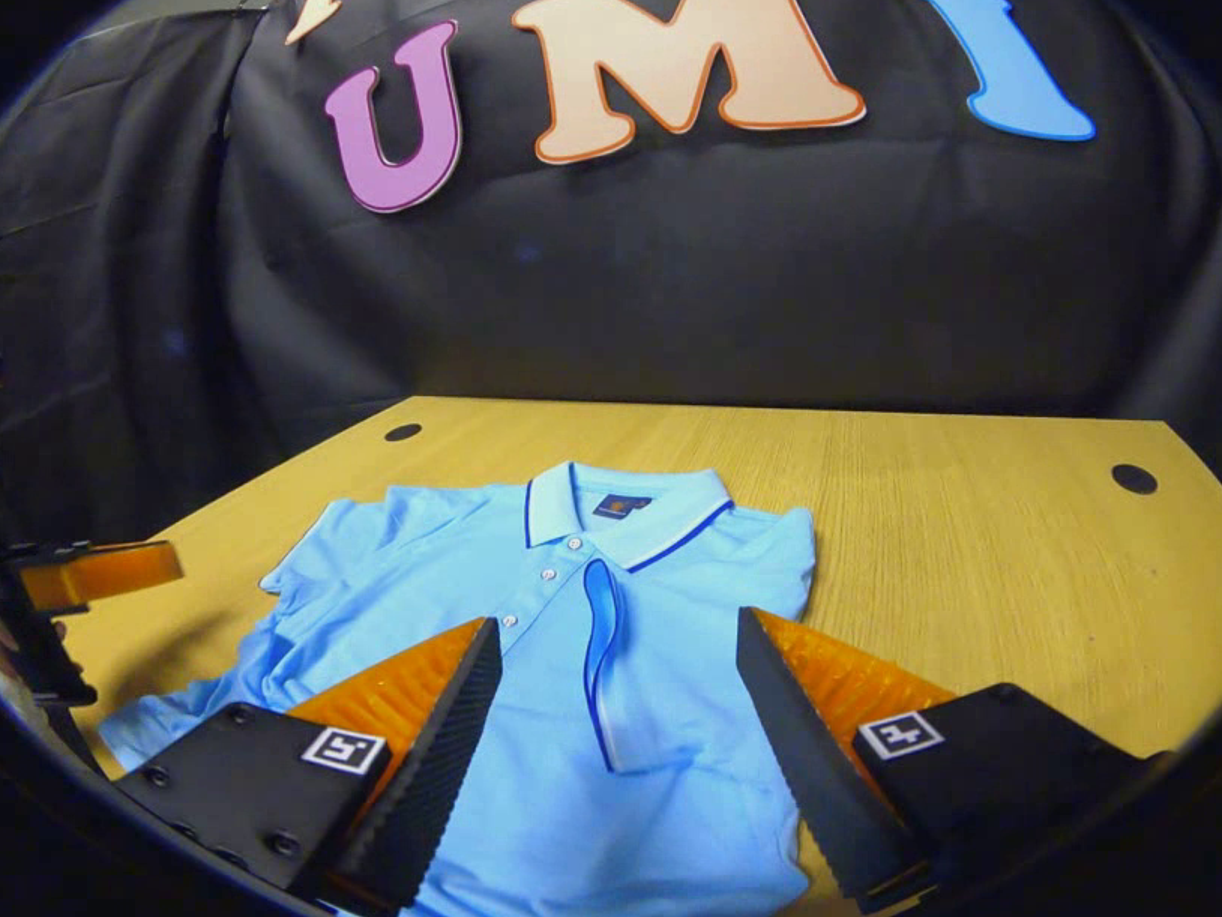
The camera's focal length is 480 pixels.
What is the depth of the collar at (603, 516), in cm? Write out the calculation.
Physical size: about 14.4 cm
Opposite edges: (526, 512), (707, 522)
Size in the image = sqrt((707 - 526)^2 + (522 - 512)^2) = 181 px
Distance = focal length * physical size / size in the image = 480 * 14.4 / 181 = 38.2 cm
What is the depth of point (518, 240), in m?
0.546
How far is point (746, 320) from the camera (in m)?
0.504
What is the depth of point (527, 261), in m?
0.559
